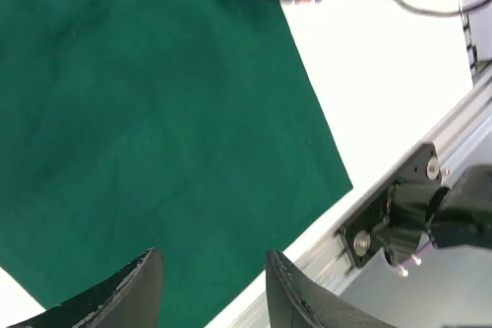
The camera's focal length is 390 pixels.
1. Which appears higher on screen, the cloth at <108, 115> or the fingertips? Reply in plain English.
The cloth at <108, 115> is higher in the image.
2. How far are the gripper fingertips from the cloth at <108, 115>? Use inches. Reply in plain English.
About 7.6 in.
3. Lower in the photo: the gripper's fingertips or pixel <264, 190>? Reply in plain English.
In the photo, the gripper's fingertips appear lower than pixel <264, 190>.
